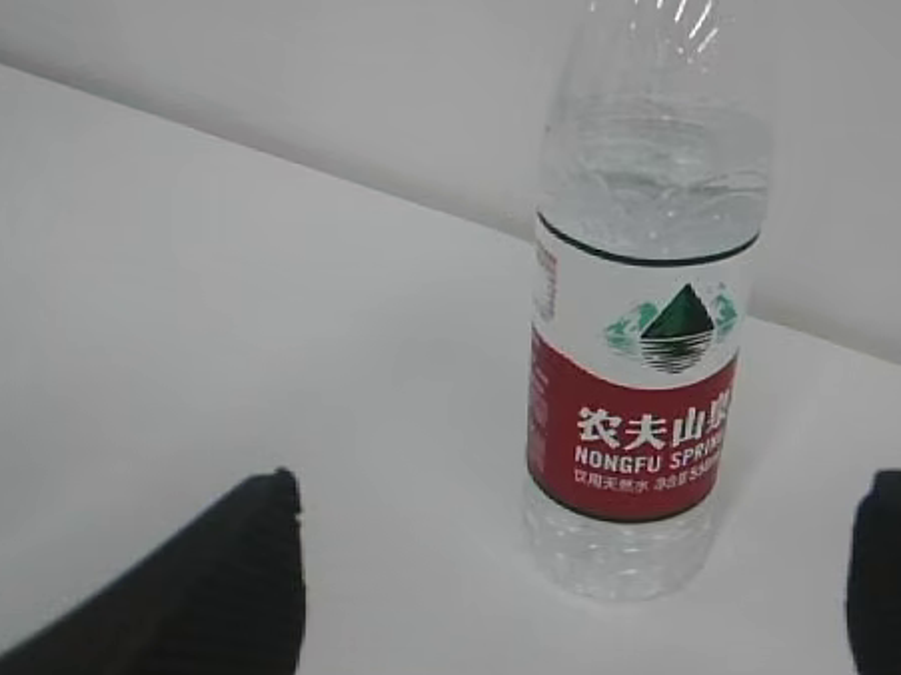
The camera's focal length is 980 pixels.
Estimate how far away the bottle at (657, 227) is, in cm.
26.2
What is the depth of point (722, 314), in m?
0.27
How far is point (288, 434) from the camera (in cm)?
37.4
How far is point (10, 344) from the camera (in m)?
0.41
